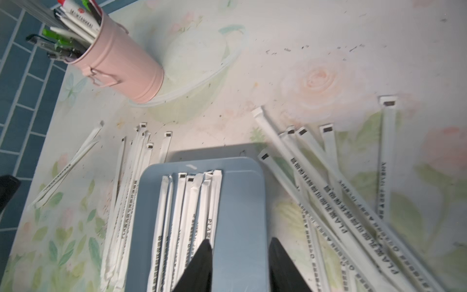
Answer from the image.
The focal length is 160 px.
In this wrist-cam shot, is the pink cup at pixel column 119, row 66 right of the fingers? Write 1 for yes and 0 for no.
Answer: 0
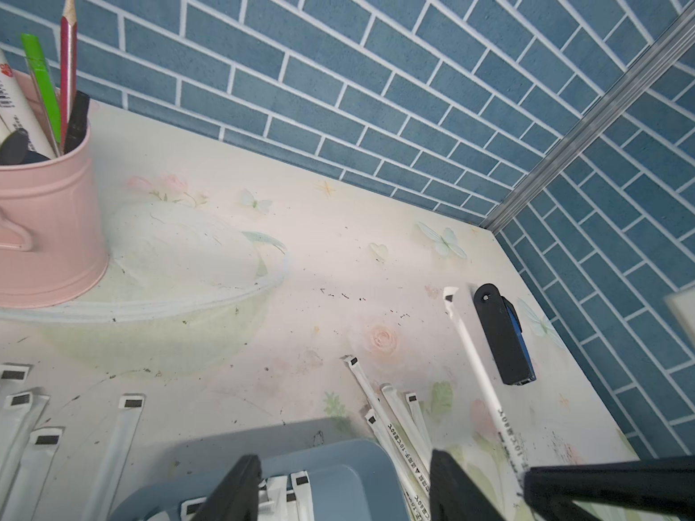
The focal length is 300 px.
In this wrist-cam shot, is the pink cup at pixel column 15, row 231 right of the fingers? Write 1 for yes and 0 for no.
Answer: 0
